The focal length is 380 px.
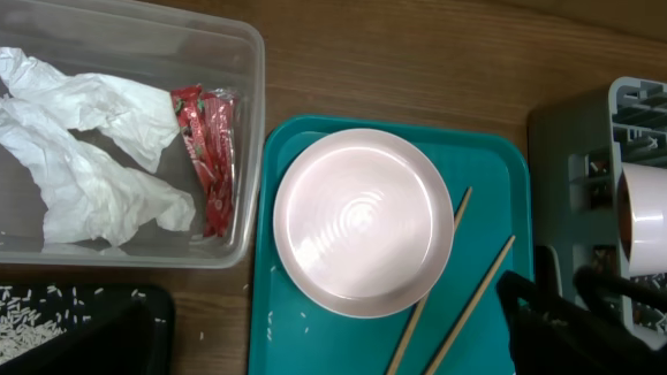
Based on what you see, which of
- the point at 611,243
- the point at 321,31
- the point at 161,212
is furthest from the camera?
the point at 321,31

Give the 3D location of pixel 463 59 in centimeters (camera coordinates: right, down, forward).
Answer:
(15.7, -15.5, 45.1)

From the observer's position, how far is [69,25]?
30.6 centimetres

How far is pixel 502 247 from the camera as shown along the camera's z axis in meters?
0.421

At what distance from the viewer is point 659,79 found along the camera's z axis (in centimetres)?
51.8

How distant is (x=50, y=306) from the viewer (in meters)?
0.312

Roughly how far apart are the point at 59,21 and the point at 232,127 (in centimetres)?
15.9

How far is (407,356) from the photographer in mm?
376

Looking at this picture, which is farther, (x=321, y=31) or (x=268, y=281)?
(x=321, y=31)

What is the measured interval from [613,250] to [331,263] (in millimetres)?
265

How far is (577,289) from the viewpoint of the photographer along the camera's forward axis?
0.258 m

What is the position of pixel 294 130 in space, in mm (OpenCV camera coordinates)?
(-40, -58, 381)

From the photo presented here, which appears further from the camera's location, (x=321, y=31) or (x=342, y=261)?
(x=321, y=31)

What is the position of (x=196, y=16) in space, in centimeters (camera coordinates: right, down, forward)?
(-10.1, -12.6, 27.5)

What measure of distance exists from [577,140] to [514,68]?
13.0 centimetres

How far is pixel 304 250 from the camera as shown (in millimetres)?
367

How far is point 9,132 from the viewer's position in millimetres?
293

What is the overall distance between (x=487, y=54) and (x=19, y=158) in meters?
0.498

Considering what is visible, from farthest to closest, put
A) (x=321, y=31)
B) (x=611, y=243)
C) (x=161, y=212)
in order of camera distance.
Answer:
(x=321, y=31) → (x=611, y=243) → (x=161, y=212)

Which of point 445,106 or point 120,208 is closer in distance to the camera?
point 120,208

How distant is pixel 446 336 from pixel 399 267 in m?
0.089

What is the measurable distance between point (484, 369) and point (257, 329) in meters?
0.243

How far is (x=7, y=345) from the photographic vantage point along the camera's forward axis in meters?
0.302
